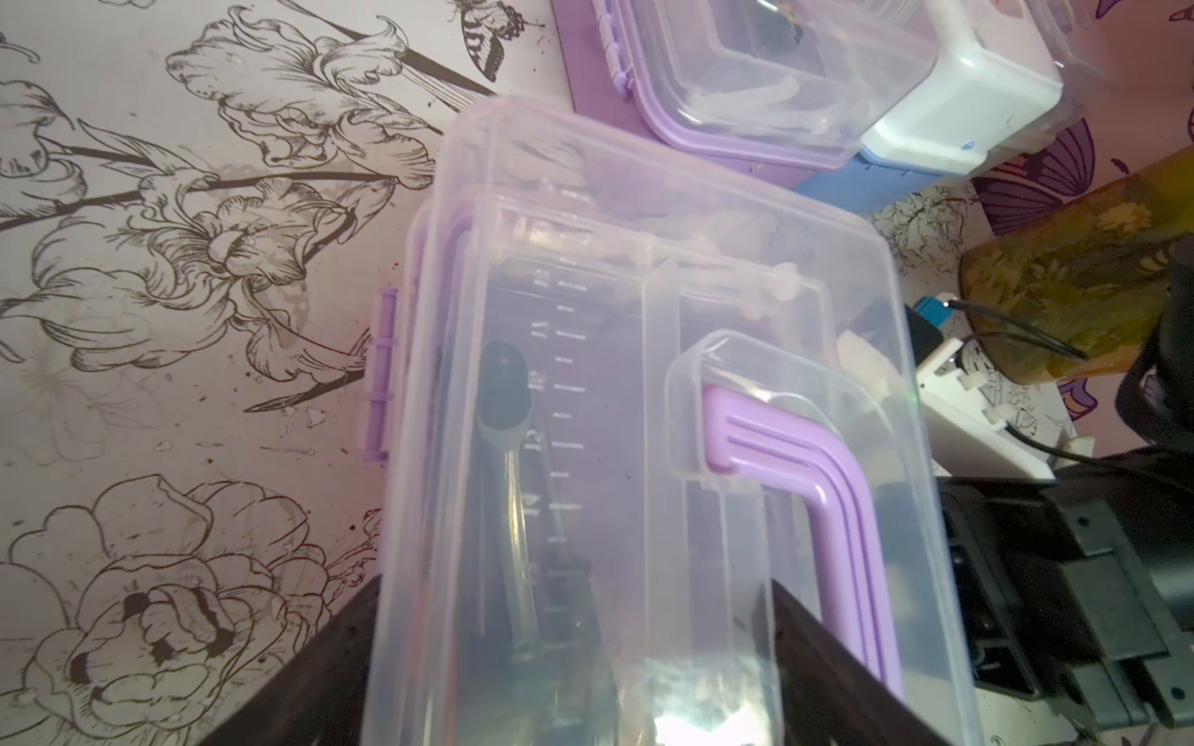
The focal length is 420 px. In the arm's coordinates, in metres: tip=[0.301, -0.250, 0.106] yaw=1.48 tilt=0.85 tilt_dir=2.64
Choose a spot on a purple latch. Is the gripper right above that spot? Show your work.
Purple latch: at (802, 470)
Spot straight below the gripper: (481, 553)
Offset right in the image ≈ 0.049 m
Offset up in the image ≈ 0.027 m
Image right, in the arm's axes = (cos(yaw), sin(yaw)) = (cos(1.48), sin(1.48)) = (0.091, 0.996)
Image up, in the arm's axes = (-sin(yaw), cos(yaw)) = (-0.996, 0.091)
Move = offset right × image right + offset up × image up = 0.049 × (0.091, 0.996) + 0.027 × (-0.996, 0.091) = (-0.022, 0.051) m
Goal = tip + move = (0.301, -0.250) + (-0.022, 0.051) = (0.279, -0.199) m
Distance to move = √((-0.022)² + 0.051²) = 0.056 m
Lined up (within 0.02 m)? 0.056 ≥ 0.02, so no
